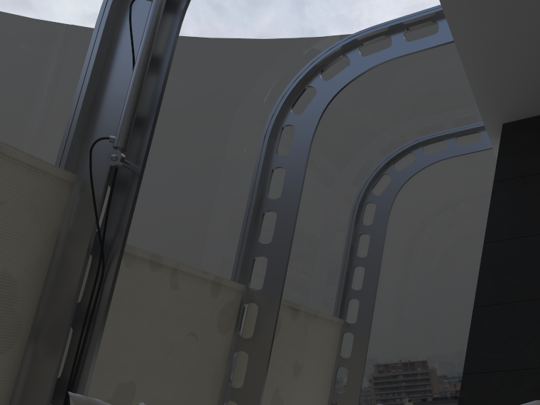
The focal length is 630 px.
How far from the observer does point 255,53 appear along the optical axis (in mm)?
3736

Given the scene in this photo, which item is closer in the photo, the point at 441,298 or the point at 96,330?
the point at 96,330

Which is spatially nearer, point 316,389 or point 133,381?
point 133,381

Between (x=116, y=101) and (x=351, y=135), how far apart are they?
110 inches

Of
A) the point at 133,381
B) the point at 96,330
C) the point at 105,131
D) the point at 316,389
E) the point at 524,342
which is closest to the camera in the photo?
the point at 96,330

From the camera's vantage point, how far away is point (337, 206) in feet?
17.7

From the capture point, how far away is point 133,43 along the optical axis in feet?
8.80

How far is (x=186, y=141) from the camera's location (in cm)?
337

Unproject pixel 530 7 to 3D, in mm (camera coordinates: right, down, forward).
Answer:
(1379, -1034, 3328)

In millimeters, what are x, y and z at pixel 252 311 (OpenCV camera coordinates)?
(-114, 698, 4044)

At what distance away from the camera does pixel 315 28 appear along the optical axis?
12.7 ft

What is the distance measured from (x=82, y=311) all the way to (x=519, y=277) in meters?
3.06

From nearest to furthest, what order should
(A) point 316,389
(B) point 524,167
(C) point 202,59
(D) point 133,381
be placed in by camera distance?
(D) point 133,381, (C) point 202,59, (B) point 524,167, (A) point 316,389

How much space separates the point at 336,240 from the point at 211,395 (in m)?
2.13

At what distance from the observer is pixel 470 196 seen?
545 centimetres

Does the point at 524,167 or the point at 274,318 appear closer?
the point at 274,318

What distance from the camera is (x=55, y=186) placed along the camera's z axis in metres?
2.49

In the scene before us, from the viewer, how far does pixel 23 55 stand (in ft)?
7.81

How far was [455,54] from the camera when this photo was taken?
4.37 metres

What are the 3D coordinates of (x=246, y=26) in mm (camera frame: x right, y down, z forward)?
(-133, -1002, 3558)

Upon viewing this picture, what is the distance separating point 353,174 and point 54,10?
345 cm

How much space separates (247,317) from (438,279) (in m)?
2.09

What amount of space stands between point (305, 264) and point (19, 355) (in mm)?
2775
